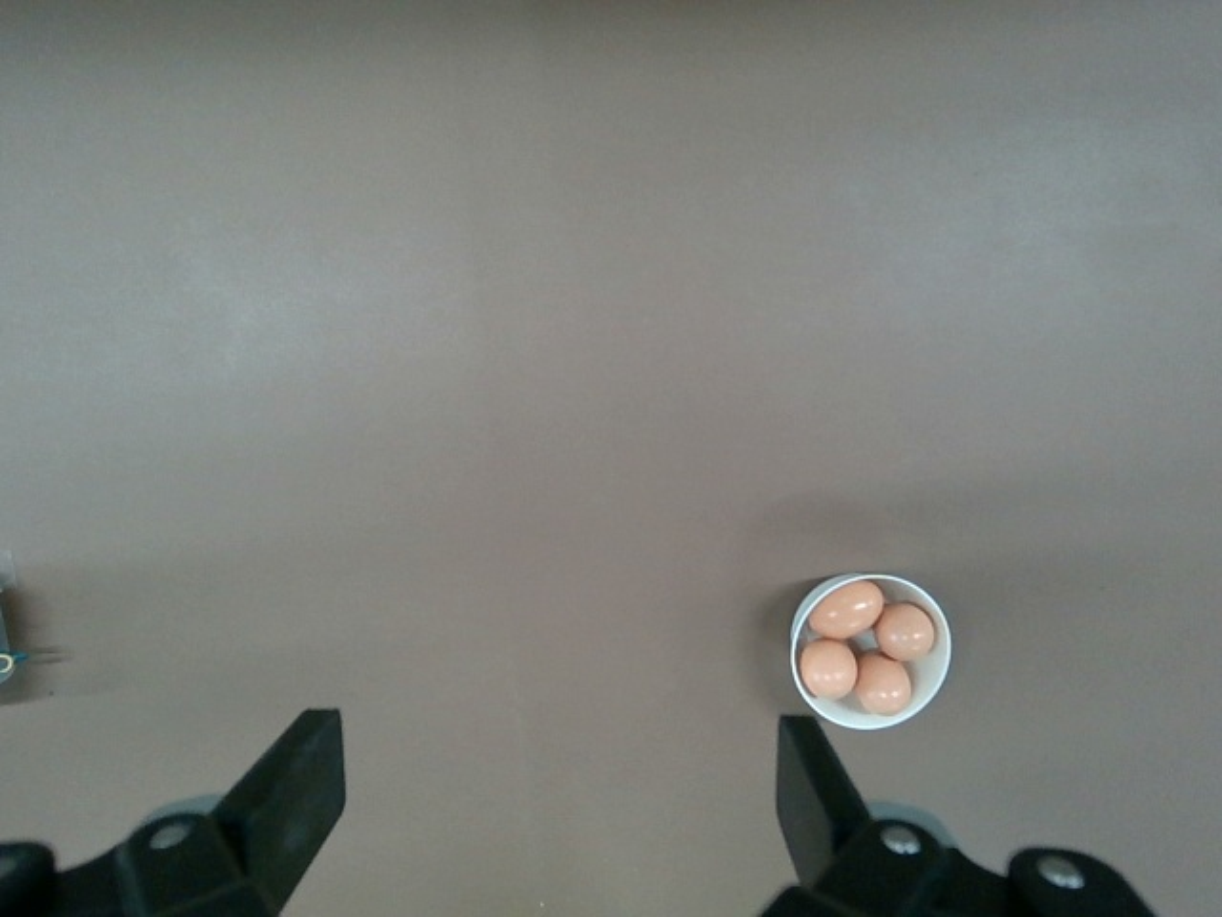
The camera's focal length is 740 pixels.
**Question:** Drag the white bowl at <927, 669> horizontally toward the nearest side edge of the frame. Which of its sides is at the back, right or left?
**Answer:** Left.

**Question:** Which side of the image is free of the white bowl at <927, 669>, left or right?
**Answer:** Left.

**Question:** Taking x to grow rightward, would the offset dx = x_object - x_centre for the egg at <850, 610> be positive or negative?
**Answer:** Positive.

